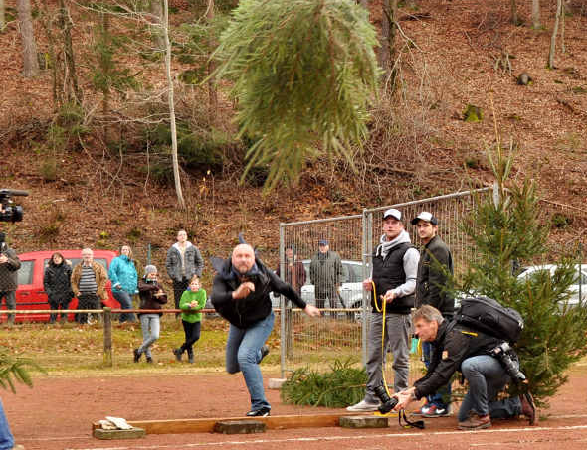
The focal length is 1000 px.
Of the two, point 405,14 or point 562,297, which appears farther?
point 405,14

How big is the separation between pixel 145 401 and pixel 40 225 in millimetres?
15357

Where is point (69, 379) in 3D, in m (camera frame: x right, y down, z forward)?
(-3.50, 2.42, 15.80)

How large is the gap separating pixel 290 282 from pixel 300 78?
8.94 m

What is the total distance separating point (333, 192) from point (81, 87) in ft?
27.6

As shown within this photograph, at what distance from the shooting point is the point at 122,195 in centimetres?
2920

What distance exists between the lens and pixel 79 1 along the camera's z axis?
98.2ft

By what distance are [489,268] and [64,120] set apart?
2280 centimetres

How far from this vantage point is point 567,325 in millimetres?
9808

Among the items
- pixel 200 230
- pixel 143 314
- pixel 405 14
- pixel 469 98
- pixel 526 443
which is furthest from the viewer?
pixel 405 14

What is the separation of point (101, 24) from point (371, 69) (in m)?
24.5

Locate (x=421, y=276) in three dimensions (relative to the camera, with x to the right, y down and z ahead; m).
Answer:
(1.32, 0.53, 10.29)

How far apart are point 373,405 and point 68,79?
22.1m

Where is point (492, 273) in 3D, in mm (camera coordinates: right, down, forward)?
(2003, 490, 9968)

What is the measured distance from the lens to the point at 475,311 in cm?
930

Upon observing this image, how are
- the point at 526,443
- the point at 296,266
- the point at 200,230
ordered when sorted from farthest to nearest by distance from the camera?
the point at 200,230 > the point at 296,266 > the point at 526,443

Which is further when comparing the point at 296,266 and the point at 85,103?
the point at 85,103

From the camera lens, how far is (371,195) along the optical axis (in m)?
30.2

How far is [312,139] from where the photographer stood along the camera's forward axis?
5.43 metres

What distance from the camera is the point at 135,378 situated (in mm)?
15770

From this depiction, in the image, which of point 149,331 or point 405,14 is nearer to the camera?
point 149,331

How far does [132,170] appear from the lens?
30.3m

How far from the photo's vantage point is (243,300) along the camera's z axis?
9.82 meters
